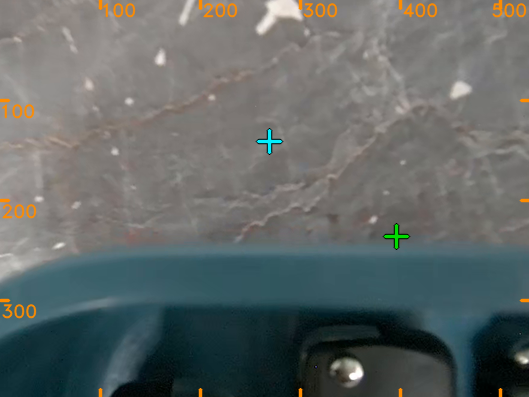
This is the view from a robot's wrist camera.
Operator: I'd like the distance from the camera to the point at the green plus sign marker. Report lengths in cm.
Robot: about 10.9 cm
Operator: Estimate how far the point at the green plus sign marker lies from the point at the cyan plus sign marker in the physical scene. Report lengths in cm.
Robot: about 3.9 cm
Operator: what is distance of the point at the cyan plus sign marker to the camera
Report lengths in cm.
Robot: about 10.7 cm
